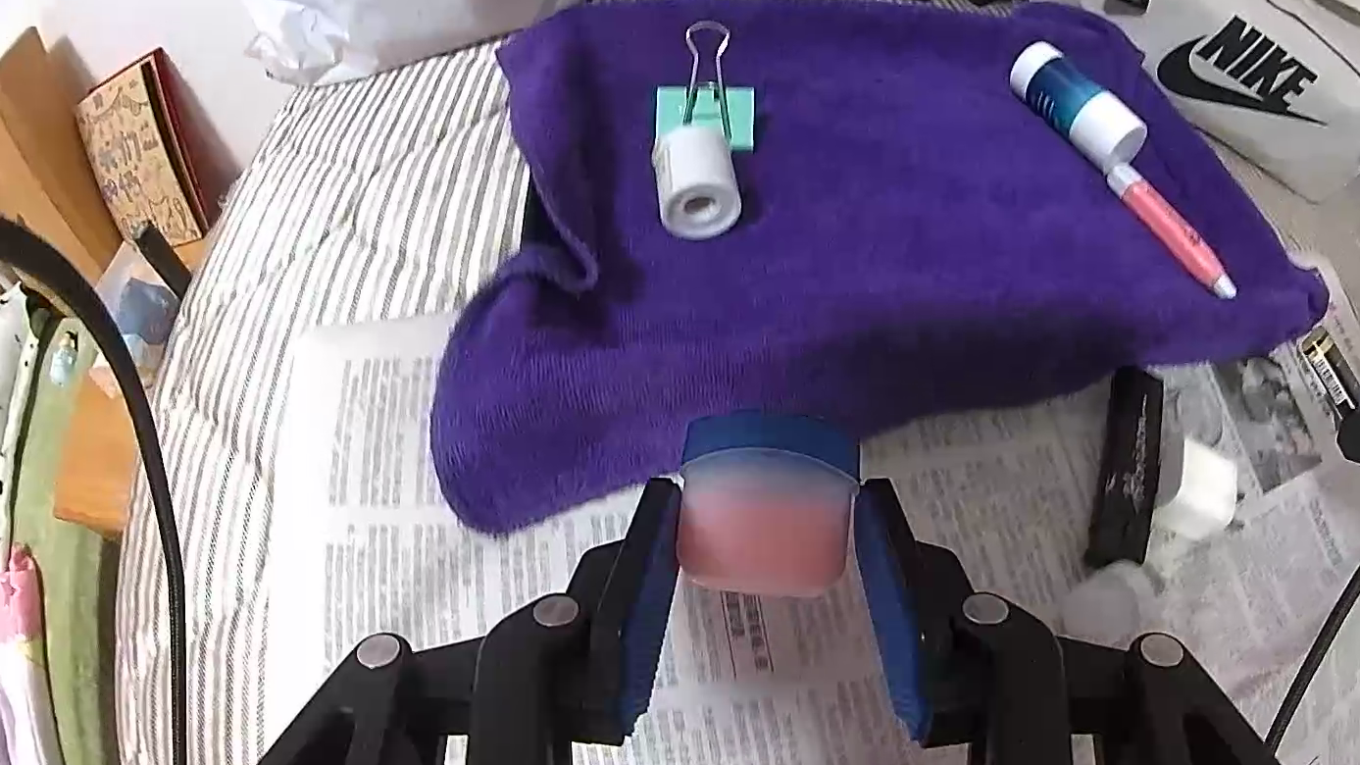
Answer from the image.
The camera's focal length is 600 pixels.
1. camera-relative depth of the white roll at (697, 199) versus the blue lid at (752, 430): closer or farther?
(1) closer (2) farther
2
2. If the robot picked up the white roll at (697, 199), which horizontal direction would it need to carry it to reach the purple towel at (926, 252)?
(1) left (2) right
2
3. With the blue lid at (752, 430) as the destination, does the purple towel at (926, 252) travel closer to the camera or farther from the camera?
(1) farther (2) closer
2
